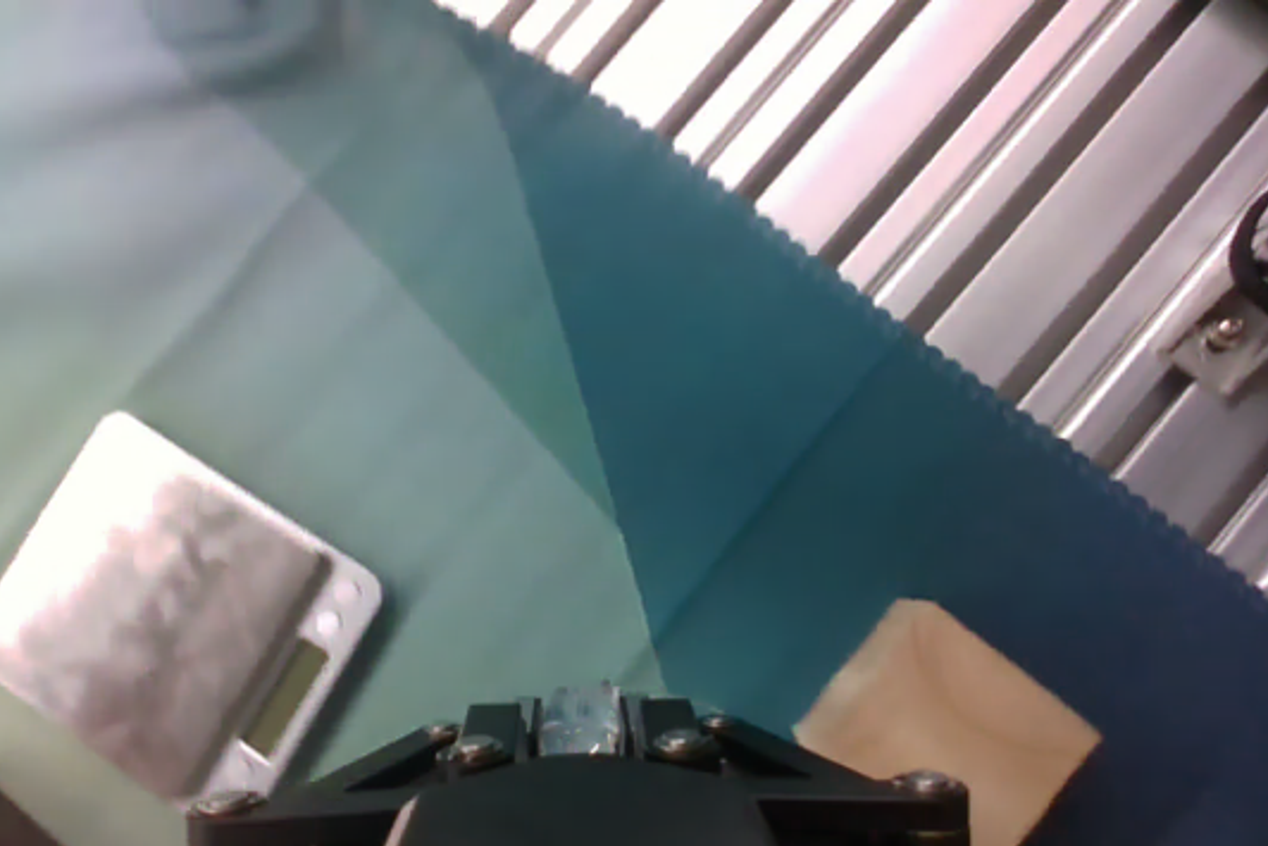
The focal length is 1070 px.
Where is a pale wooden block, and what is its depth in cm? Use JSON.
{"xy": [928, 704], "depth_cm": 31.2}
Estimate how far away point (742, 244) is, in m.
0.40
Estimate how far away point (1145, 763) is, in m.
0.36
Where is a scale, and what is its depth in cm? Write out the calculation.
Position in the image: (175, 620)
Opposite edges: (31, 532), (315, 716)
Span in pixels = √((315 - 31)² + (716 - 532)²) = 338 px
Physical span ≈ 12.7 cm
Depth = focal length · physical span / span in pixels = 1070 · 12.7 / 338 = 40.2 cm
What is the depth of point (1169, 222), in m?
0.39
